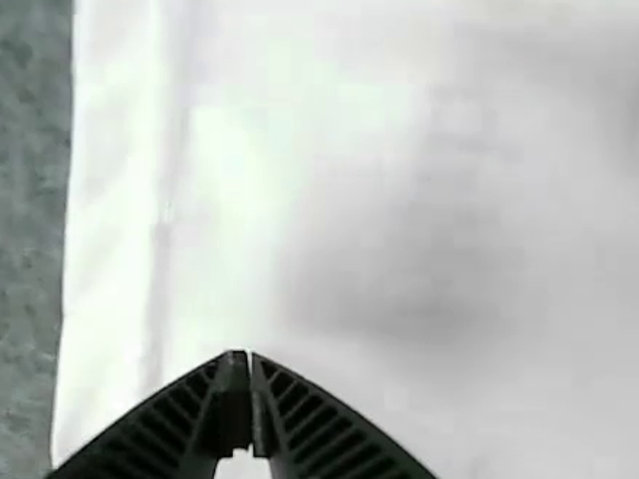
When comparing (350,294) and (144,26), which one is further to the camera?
(350,294)

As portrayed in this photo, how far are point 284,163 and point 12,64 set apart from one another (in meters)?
0.052

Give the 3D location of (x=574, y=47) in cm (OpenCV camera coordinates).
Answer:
(4.7, -3.5, 12.7)

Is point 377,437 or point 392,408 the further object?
point 392,408

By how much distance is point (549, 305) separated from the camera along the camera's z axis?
0.474 feet

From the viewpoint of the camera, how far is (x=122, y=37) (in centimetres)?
11.8

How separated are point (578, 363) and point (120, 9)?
0.391 feet

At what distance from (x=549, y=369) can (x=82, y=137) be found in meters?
0.110

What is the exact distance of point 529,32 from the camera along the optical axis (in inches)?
4.95

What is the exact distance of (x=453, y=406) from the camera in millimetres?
153

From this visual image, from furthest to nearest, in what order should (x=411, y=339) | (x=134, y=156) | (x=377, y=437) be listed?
(x=411, y=339), (x=134, y=156), (x=377, y=437)

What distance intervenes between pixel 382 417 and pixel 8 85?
105 millimetres

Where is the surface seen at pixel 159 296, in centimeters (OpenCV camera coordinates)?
(-3.4, 1.2, 13.7)

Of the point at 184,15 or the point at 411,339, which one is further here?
the point at 411,339

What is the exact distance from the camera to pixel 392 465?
0.094 m

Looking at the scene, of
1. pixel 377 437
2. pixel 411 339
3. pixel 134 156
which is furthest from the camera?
pixel 411 339

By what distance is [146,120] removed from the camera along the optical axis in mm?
123

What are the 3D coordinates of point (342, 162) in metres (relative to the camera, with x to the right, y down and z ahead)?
(0.004, -0.015, 0.131)

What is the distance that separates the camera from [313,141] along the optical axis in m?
0.128

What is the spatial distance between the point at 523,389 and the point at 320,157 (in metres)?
0.071

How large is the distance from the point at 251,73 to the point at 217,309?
0.049 m

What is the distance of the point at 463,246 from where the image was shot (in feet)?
0.457

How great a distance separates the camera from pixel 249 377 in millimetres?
121
